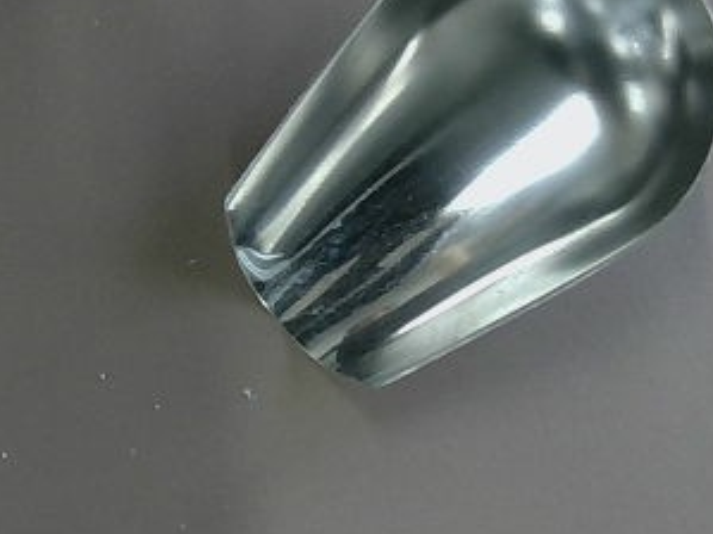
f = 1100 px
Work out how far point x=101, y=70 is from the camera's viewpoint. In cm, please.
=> 33.7
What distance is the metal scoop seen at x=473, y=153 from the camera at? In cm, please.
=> 30.6
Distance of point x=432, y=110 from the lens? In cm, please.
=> 30.5
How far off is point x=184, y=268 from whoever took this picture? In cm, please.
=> 33.3
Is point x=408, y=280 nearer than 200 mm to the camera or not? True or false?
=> false
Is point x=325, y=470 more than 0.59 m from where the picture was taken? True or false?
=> false
